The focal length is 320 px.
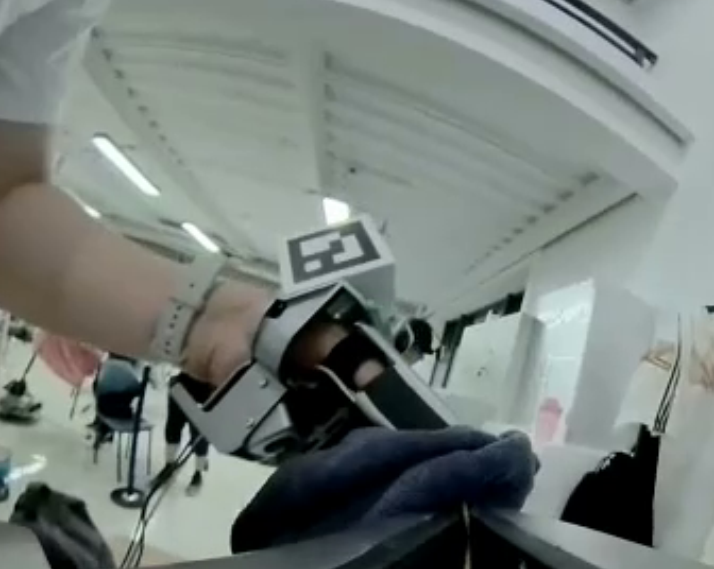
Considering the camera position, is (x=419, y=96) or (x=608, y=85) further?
(x=419, y=96)

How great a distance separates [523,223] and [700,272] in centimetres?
175.7

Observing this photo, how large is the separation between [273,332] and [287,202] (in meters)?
3.530

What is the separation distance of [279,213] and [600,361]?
357.0 centimetres

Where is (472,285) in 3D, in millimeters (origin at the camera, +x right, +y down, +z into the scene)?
(1327, -17, 3598)

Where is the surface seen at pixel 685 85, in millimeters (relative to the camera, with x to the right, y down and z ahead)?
(1676, -1292, 1113)

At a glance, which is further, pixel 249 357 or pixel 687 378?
pixel 687 378

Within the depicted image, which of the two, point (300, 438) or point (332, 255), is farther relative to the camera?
point (332, 255)

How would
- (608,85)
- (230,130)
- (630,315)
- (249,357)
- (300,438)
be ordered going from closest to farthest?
(300,438) < (249,357) < (630,315) < (608,85) < (230,130)

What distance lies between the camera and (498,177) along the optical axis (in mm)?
2158

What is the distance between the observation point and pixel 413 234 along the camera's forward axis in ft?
11.556

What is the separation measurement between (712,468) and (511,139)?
1979 millimetres

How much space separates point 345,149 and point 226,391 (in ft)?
8.746

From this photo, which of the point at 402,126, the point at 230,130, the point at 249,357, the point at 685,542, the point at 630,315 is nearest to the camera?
the point at 249,357

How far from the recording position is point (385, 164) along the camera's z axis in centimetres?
260.0

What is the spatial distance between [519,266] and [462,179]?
94.1cm

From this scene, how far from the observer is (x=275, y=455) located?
6.65 inches

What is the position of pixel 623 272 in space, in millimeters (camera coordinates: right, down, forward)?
(1297, -121, 1250)

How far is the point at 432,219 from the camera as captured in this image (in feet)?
10.163

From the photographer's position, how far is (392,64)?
1454 millimetres

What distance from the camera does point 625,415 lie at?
0.655m

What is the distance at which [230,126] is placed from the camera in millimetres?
2692

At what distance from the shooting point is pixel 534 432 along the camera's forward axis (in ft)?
2.962
